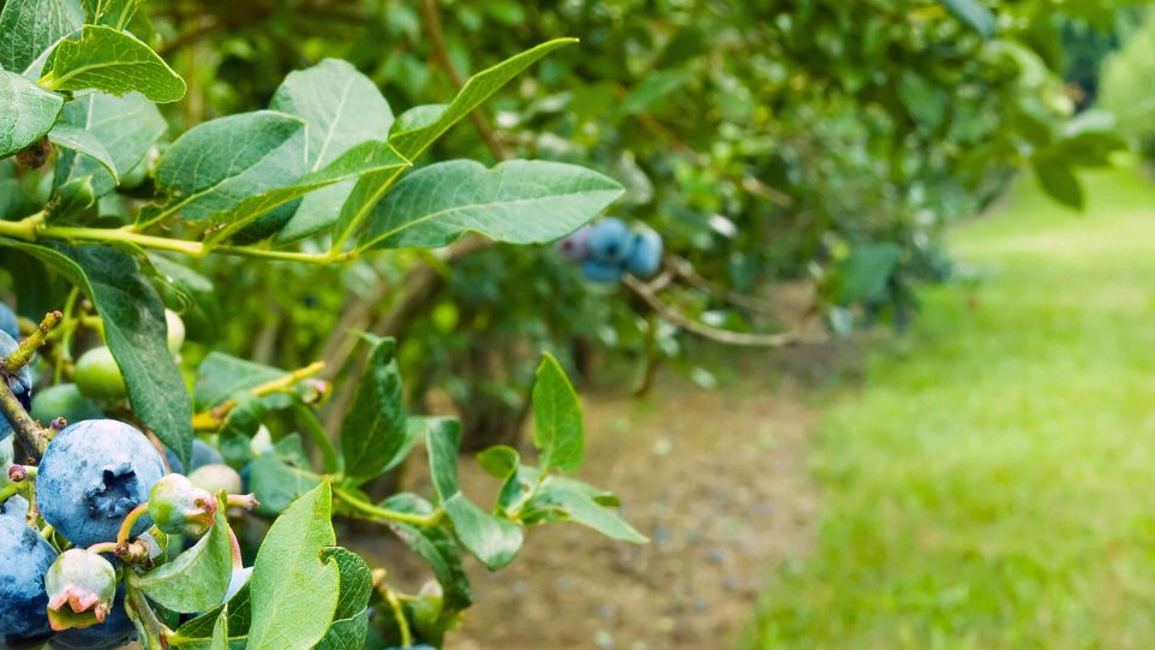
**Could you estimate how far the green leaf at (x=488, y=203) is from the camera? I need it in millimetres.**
about 276 millimetres

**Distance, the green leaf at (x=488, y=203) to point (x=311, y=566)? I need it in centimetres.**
about 7.4 centimetres

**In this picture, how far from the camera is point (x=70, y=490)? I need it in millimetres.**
about 220 millimetres

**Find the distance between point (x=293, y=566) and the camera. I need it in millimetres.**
about 220 millimetres

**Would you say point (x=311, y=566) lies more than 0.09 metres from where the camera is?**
yep

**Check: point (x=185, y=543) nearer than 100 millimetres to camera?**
nope

